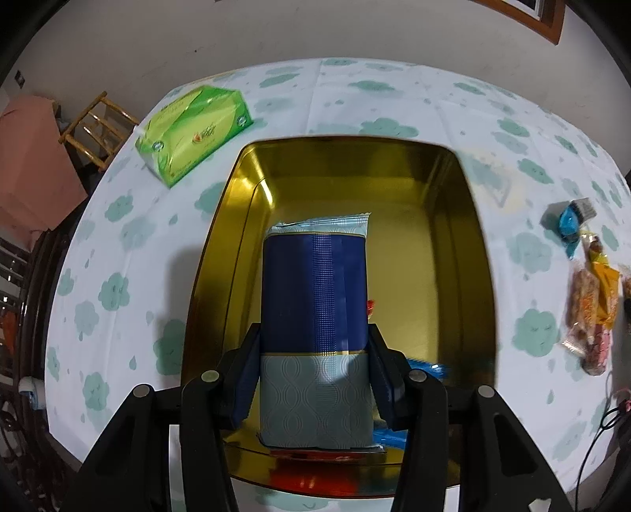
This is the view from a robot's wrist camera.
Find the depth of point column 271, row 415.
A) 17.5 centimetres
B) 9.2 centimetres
B
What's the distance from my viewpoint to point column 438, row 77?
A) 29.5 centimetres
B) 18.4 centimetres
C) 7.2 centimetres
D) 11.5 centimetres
A
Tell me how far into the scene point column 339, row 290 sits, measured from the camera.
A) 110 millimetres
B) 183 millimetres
A
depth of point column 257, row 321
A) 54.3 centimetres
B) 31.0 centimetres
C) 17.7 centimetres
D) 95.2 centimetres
C
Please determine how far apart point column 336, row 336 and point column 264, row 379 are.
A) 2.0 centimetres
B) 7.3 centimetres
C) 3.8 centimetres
C
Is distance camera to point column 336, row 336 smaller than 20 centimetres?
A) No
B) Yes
B
